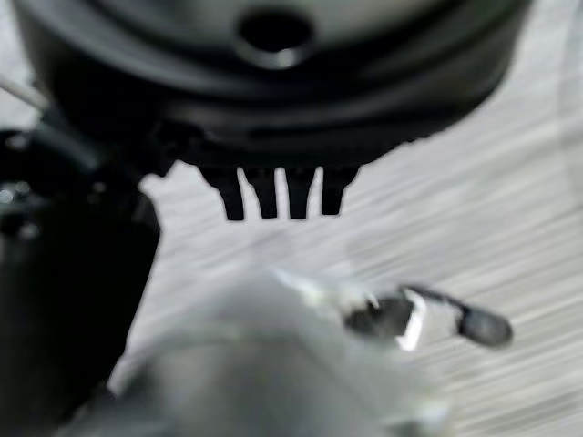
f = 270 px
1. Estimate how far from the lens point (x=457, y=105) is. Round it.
Roughly 7cm from the viewpoint.
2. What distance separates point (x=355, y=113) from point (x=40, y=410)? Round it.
roughly 11cm
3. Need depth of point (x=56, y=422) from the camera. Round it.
Around 7cm.
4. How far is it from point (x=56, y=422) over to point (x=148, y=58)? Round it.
Straight line: 9cm.
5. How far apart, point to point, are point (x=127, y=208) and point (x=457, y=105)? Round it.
Around 9cm.
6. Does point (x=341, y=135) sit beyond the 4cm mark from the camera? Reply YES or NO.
YES
